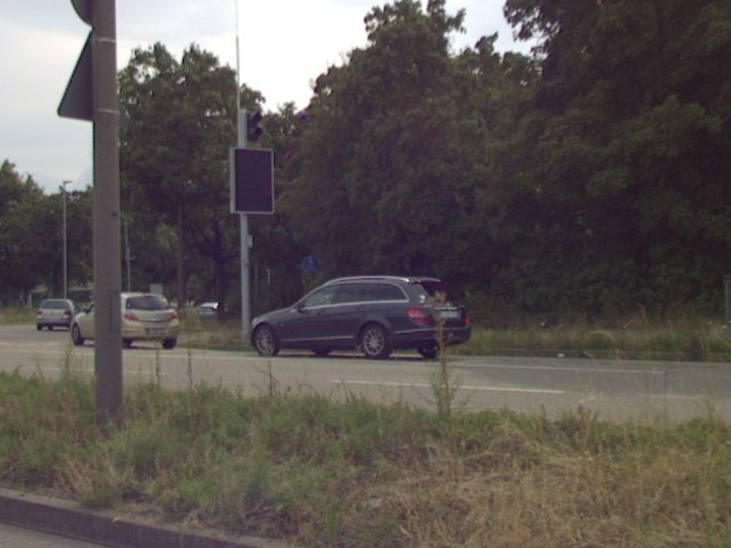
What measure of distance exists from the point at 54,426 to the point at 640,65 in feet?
63.4

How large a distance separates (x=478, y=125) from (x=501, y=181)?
541cm

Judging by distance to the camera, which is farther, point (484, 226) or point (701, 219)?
point (484, 226)

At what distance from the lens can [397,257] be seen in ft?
98.0

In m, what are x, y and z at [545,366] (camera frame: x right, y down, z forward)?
(2.96, 1.53, 17.70)

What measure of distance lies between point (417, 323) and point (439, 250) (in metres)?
11.2

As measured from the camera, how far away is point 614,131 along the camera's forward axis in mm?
23576

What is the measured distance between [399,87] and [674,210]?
1041cm

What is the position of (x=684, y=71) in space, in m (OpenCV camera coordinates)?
(6.60, -4.15, 22.54)

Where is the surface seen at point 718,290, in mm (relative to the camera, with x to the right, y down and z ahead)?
(8445, 403, 26246)

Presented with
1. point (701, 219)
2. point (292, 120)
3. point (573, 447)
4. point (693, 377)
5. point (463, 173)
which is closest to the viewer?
point (573, 447)

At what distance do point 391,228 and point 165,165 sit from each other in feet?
46.1

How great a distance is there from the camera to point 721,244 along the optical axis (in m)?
23.1

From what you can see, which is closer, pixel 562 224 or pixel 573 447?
pixel 573 447

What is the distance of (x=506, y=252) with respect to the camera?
2824cm

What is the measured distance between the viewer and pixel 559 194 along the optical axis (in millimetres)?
23799

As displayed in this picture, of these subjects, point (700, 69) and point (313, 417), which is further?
point (700, 69)

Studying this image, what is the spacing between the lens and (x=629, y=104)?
23.9 metres

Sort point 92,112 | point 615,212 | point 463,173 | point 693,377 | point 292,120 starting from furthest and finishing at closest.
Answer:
point 292,120, point 463,173, point 615,212, point 693,377, point 92,112

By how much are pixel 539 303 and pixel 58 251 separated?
153 feet

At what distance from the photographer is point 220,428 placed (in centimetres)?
795

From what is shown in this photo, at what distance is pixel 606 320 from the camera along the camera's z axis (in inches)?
976

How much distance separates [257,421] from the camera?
806 cm
